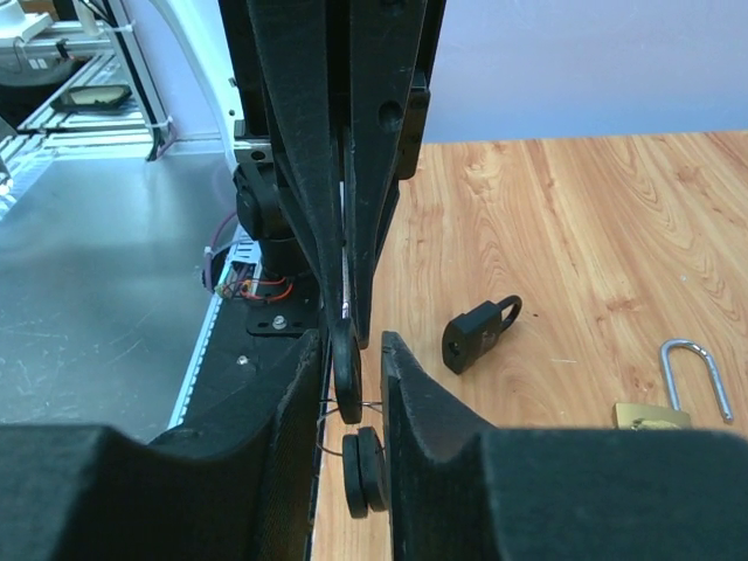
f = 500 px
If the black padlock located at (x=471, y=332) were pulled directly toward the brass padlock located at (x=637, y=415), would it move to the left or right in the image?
right

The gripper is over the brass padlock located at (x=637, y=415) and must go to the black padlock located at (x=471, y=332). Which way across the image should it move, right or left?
left

